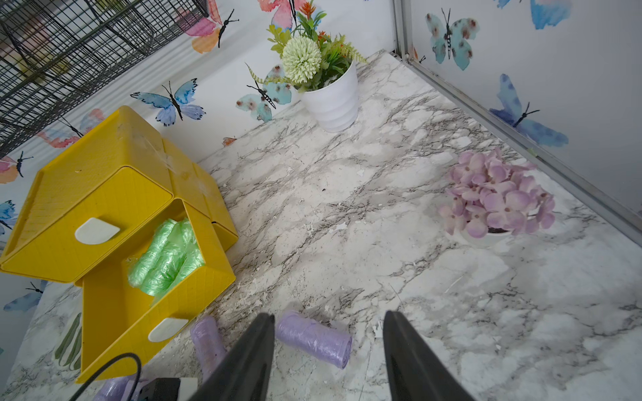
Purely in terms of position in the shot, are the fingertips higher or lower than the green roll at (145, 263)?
lower

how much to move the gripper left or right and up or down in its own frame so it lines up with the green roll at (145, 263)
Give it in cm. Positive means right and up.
[-26.9, -14.5]

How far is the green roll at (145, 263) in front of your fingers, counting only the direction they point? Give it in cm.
19.8

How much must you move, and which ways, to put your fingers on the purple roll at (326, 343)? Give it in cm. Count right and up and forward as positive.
[0.3, -18.4, 11.1]

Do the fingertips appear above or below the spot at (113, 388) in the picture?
above

